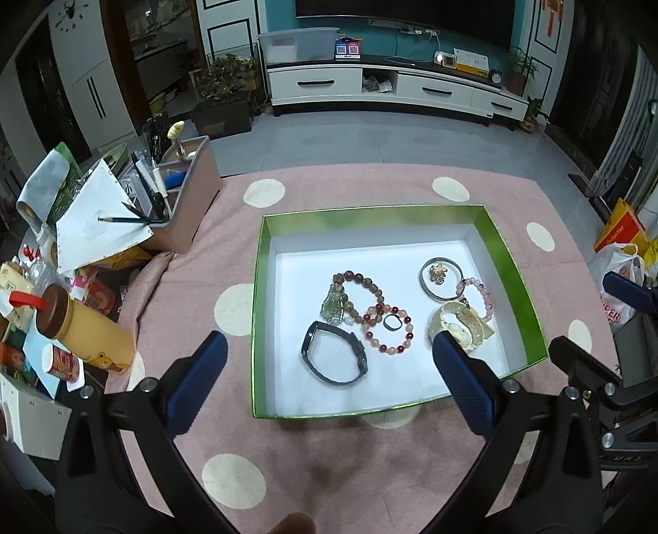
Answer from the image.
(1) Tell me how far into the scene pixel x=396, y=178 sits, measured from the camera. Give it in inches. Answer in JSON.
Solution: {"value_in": 16}
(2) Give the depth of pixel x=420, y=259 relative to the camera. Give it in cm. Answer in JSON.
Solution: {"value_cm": 32}
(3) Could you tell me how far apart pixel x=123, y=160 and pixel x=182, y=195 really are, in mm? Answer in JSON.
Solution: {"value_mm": 193}
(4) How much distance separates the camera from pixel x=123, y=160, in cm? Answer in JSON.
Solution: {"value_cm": 32}
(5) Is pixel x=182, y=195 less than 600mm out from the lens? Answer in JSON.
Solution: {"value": true}
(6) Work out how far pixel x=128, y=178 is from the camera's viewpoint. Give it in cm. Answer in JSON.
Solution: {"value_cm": 29}
